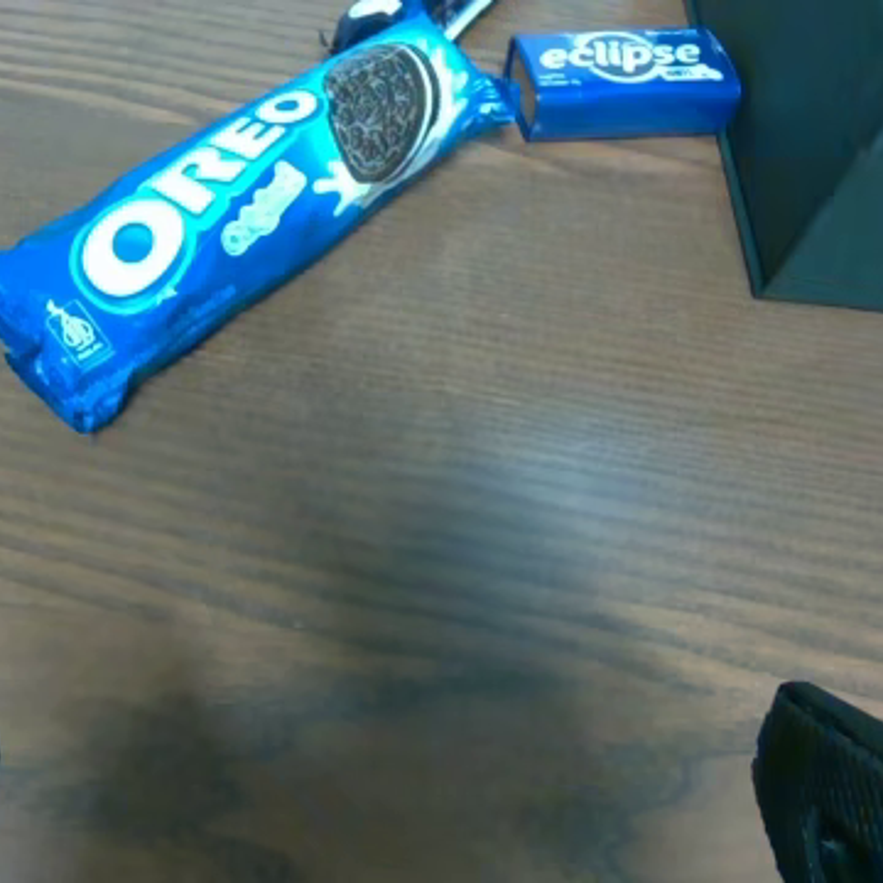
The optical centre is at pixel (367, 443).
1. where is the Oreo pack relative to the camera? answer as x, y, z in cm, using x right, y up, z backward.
(-4.0, 5.8, -21.2)
